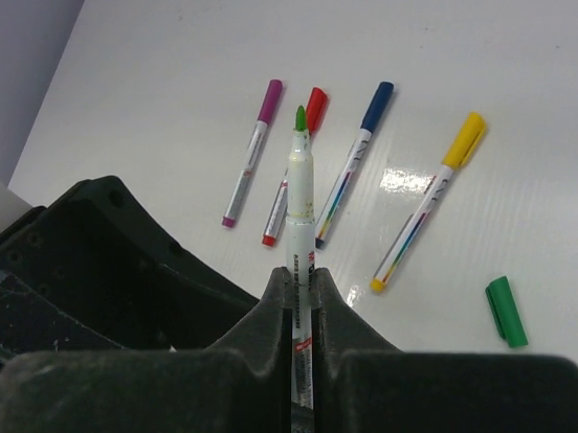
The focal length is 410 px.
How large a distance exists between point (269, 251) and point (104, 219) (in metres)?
0.19

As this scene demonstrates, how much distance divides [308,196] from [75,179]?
47.0cm

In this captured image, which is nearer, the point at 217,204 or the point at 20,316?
the point at 20,316

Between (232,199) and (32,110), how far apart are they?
1.473 feet

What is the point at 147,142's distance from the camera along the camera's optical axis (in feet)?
1.52

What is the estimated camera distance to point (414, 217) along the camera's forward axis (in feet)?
0.93

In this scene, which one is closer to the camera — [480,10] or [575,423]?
[575,423]

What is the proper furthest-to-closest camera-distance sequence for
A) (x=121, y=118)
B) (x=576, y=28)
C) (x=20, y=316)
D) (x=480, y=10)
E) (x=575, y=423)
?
(x=121, y=118) → (x=480, y=10) → (x=576, y=28) → (x=20, y=316) → (x=575, y=423)

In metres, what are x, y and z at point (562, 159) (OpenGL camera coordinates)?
(0.174, 0.036, -0.253)

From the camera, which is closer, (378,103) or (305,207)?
(305,207)

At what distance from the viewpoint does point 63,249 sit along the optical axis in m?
0.16

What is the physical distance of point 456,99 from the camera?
0.982 feet

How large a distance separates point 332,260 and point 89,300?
0.19 metres

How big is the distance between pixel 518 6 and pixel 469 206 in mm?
154

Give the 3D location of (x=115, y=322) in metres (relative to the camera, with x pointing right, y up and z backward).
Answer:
(-0.072, -0.044, -0.171)

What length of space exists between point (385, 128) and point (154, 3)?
38.2 centimetres

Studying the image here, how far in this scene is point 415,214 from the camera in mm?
283

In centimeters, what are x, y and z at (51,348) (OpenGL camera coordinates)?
(-7.1, -4.0, -12.3)

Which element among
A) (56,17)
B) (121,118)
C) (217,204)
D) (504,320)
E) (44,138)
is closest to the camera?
(504,320)

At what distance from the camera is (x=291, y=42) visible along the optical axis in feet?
1.30

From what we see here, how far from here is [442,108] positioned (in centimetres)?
30.3

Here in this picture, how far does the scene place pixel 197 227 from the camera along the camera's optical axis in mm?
391

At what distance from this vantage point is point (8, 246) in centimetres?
14.2
